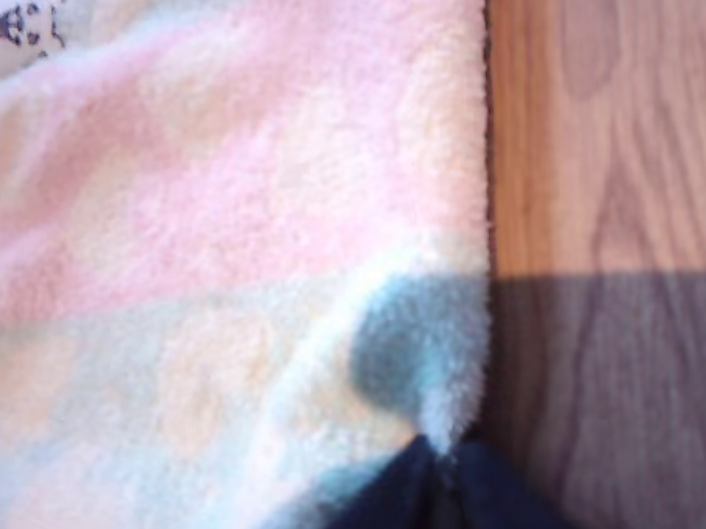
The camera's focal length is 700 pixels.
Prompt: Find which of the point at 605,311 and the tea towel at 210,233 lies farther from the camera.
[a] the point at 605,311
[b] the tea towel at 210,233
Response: [b]

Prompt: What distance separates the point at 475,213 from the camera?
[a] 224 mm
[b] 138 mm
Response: [b]

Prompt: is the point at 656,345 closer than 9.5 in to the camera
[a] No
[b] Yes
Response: [b]

